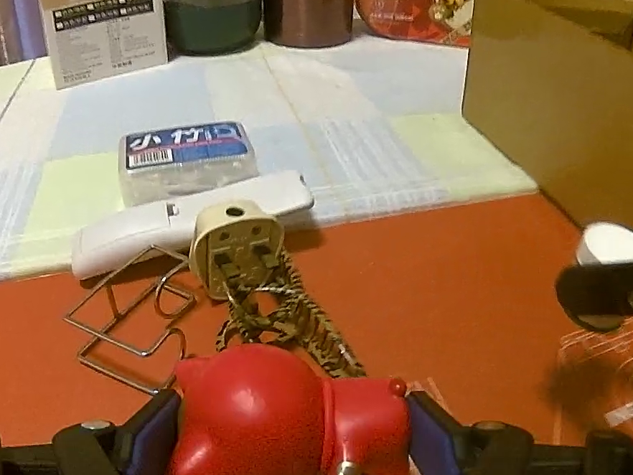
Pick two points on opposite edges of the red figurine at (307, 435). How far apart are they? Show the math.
True size ≈ 6.1 cm
Opposite edges: (181, 409), (407, 456)
Size in the image = √((407 − 181)² + (456 − 409)²) = 231 px
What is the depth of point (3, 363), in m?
0.250
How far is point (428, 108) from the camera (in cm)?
46.8
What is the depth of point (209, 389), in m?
0.133
